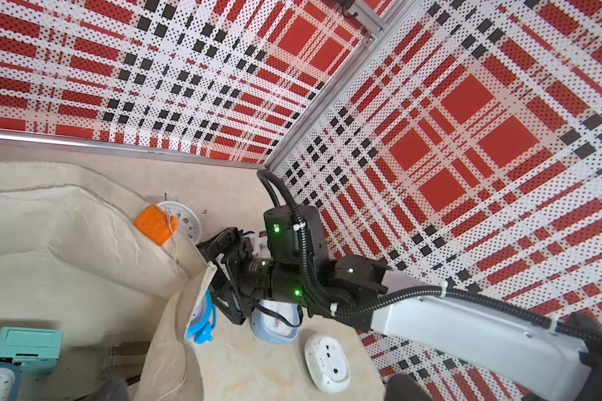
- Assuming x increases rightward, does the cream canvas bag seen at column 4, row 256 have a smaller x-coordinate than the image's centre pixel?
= yes
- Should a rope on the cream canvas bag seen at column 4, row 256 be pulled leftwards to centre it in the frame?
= no
